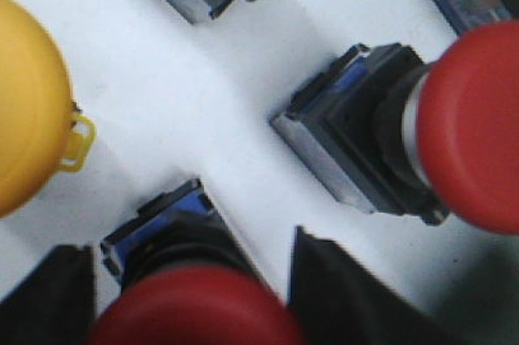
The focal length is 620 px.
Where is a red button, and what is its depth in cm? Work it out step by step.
Location: (506, 115)
Edge pixels: (506, 22), (506, 232)
Apparent span = 232 - 22 = 210 px
True span ~ 3.7 cm
Depth = focal length * true span / apparent span = 620 * 3.7 / 210 = 10.9 cm
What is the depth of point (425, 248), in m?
0.192
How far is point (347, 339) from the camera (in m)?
0.093
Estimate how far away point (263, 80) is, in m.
0.181
